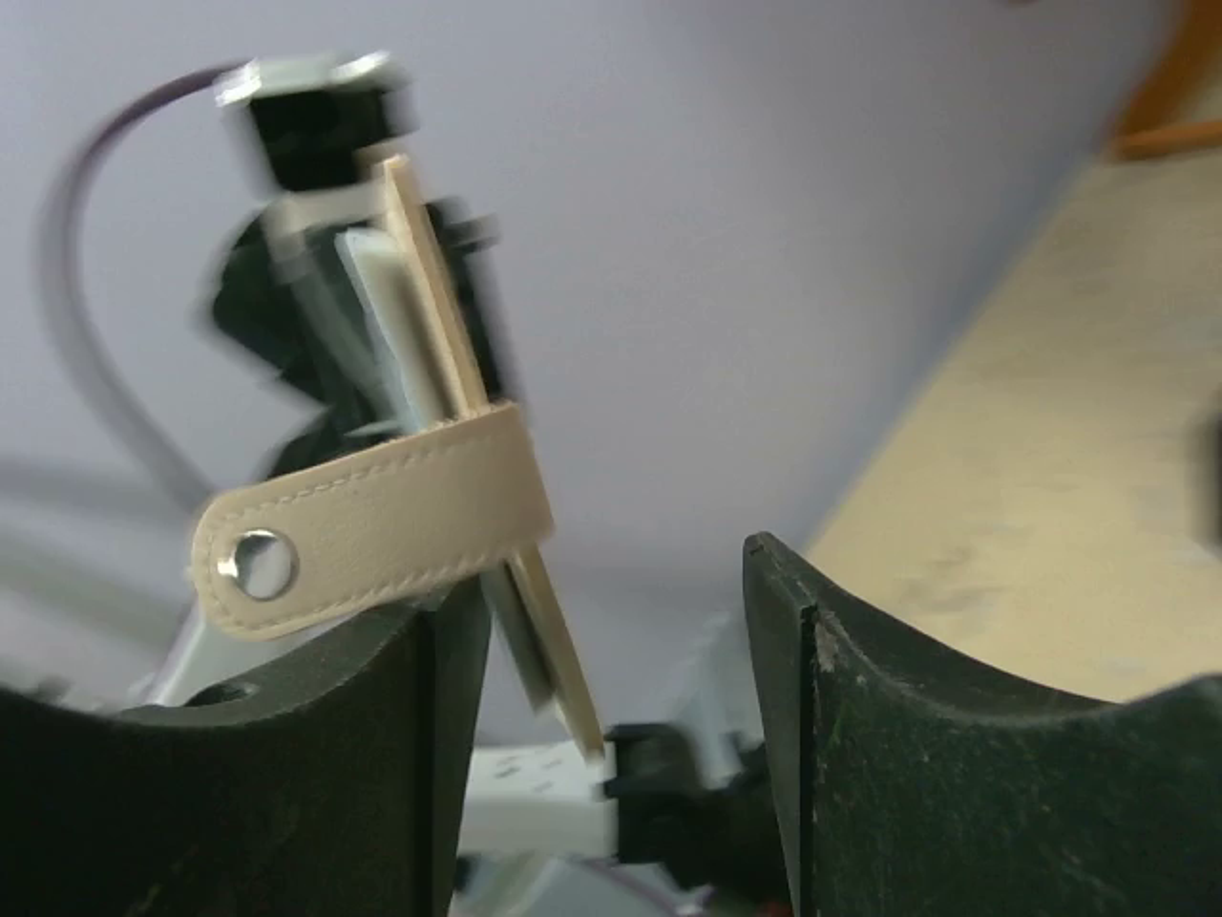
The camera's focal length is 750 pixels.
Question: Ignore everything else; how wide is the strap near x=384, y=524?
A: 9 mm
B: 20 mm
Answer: B

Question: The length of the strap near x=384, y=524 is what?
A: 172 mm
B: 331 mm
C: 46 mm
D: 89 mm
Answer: C

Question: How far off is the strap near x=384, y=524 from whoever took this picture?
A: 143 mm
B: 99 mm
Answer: B

